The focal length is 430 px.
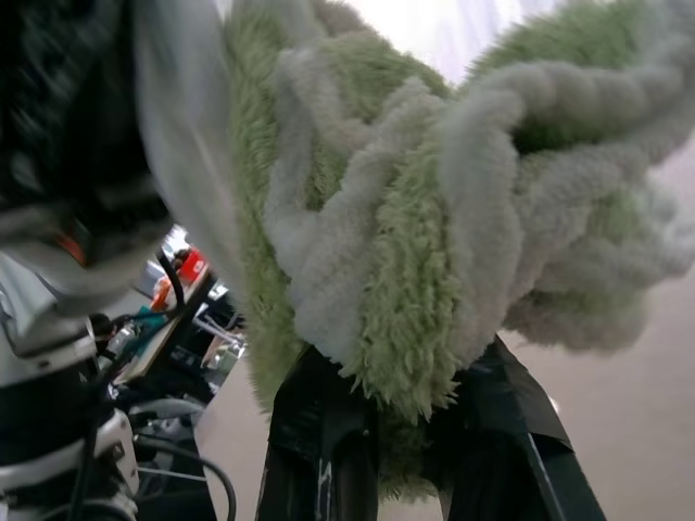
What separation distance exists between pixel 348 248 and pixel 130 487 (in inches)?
10.80

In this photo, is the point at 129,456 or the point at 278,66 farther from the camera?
the point at 129,456

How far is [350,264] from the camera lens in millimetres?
62

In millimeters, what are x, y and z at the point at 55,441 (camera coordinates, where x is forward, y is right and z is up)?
(228, -153, -97)

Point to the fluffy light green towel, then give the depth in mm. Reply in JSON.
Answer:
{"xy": [434, 228], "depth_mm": 56}

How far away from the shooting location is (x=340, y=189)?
69 millimetres

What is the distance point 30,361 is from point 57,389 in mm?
21

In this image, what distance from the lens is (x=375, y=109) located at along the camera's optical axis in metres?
0.072

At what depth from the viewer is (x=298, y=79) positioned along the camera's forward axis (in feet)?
0.249

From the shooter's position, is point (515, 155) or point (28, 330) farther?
point (28, 330)

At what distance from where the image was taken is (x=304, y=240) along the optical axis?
0.069 meters

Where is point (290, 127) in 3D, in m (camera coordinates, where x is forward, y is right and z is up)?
(0.078, -0.009, 0.024)

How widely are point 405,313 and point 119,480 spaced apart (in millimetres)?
275

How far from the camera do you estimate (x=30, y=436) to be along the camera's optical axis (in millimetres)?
221

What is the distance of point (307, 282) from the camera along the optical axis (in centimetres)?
6.7

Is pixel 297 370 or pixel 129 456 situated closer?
pixel 297 370

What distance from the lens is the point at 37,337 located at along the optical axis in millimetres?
211
